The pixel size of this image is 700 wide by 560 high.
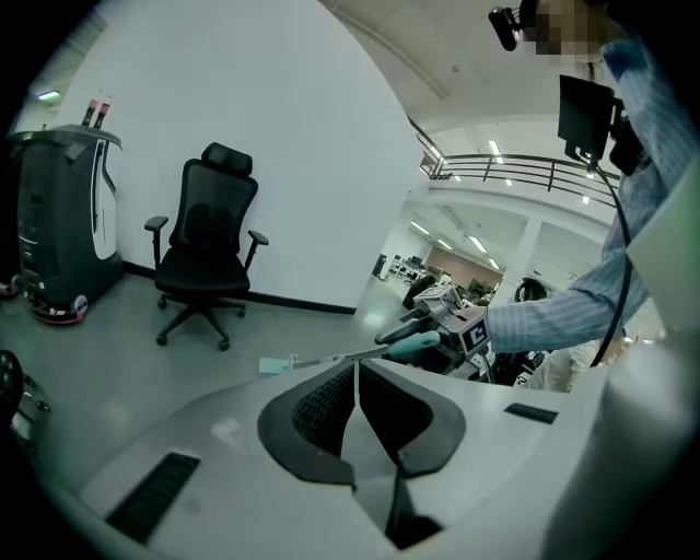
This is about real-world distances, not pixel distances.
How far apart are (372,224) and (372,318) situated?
1.178 metres

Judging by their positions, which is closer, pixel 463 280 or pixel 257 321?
pixel 257 321

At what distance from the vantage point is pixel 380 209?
150.5cm

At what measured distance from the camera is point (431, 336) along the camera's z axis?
23.5 centimetres

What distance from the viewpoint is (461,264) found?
194.65 inches

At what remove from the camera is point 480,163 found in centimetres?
243.8

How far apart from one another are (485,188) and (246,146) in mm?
3332

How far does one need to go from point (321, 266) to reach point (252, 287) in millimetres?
638

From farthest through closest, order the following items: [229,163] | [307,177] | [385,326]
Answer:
1. [385,326]
2. [307,177]
3. [229,163]

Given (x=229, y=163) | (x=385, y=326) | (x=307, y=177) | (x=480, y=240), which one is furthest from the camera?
(x=480, y=240)

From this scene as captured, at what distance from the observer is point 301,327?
1347 mm

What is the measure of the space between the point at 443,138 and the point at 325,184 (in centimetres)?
631.6

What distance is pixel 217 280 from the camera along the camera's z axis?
0.714 meters

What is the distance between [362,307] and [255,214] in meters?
1.728

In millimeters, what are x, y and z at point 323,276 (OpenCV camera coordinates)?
(-267, -34, 1565)

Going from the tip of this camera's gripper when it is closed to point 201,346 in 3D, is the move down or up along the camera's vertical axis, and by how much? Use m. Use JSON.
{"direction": "down", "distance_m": 0.334}

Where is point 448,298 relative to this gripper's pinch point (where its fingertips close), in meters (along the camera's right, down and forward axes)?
(0.182, -0.018, 0.183)

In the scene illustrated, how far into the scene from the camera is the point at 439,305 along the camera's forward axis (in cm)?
26.8

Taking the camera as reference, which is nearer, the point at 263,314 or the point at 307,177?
the point at 307,177

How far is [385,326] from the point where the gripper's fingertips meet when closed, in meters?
2.052

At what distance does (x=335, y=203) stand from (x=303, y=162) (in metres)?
0.410

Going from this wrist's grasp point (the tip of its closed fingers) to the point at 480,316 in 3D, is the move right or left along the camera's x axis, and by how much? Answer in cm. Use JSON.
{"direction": "right", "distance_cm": 18.3}

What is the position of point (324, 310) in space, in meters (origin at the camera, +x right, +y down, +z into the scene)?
(-0.289, 0.328, 1.749)

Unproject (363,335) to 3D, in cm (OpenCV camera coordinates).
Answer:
(13.0, 57.5, 165.4)

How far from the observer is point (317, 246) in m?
1.407

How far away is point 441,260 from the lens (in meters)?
5.249

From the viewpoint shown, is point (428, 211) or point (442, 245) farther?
point (442, 245)
